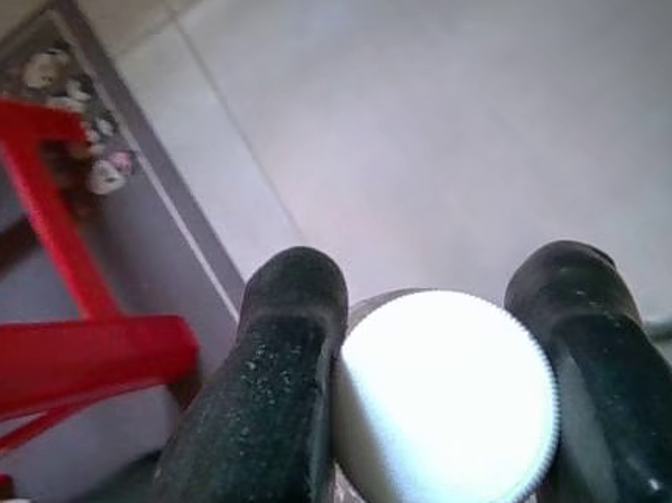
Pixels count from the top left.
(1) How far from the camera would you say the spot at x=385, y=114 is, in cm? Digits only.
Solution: 66.9
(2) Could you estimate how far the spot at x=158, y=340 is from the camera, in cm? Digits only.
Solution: 67.0
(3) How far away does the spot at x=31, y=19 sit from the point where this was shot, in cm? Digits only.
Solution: 77.0
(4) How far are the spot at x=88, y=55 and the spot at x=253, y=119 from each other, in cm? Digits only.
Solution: 21.4
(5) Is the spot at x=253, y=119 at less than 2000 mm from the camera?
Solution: yes
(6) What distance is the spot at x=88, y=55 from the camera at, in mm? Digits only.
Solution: 747
